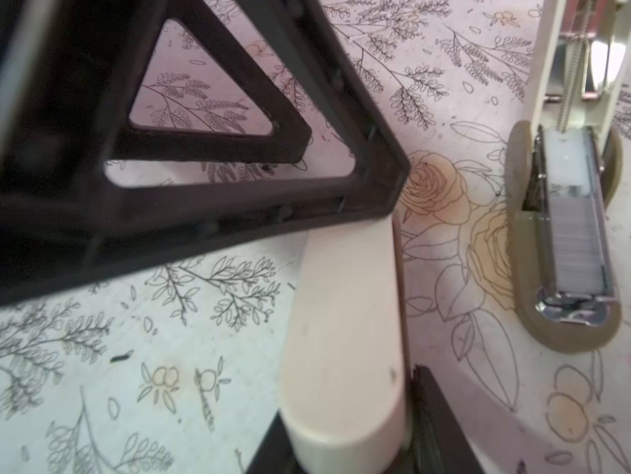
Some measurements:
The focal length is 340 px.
Please estimate the fingertips' distance from the cream stapler. I need it in centimeters. The cream stapler sits 9.3 cm from the gripper's fingertips.
